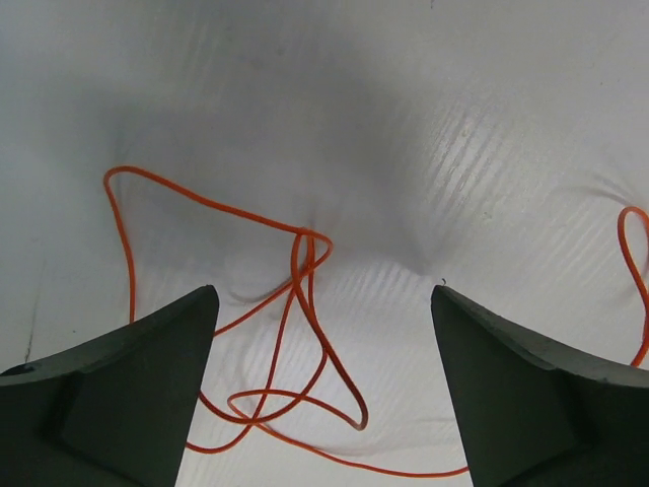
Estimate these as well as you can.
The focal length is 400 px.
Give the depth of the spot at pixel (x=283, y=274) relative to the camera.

It's 16.2 centimeters away.

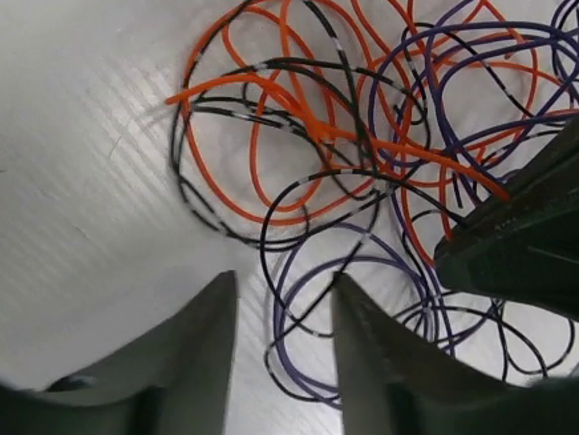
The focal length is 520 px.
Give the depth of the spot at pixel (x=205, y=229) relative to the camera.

It's 16.7 centimeters away.

